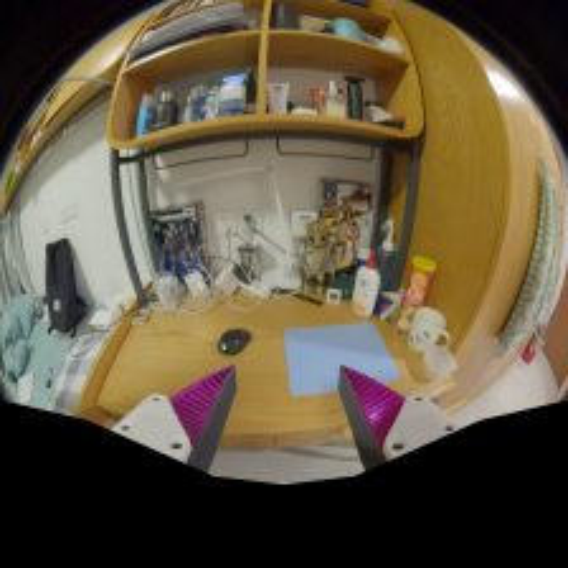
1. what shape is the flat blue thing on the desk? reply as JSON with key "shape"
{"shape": "rectangle"}
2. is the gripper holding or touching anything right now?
nothing, jaws are open and empty
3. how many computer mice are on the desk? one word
One
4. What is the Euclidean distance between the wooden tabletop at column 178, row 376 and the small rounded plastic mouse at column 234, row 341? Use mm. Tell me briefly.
Around 170 millimetres.
